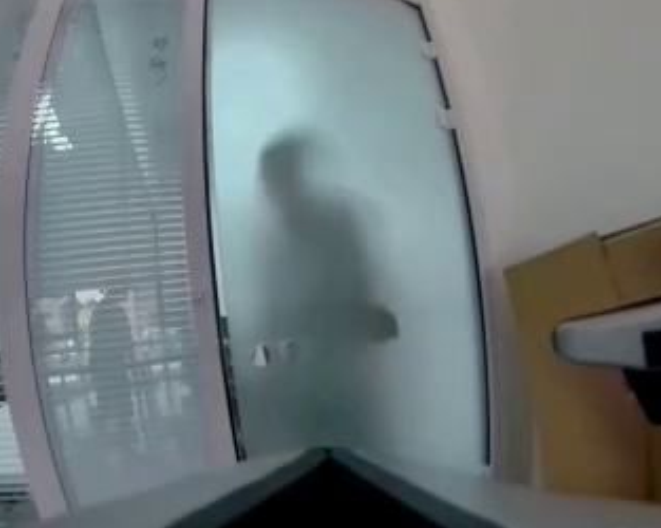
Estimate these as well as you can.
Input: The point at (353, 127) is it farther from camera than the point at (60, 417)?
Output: yep
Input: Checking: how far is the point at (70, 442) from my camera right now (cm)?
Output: 48.0 cm
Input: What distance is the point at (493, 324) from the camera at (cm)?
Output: 96.9 cm
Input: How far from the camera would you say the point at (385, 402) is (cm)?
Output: 81.6 cm
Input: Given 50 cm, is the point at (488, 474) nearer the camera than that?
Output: nope
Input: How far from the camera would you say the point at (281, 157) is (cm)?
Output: 79.2 cm
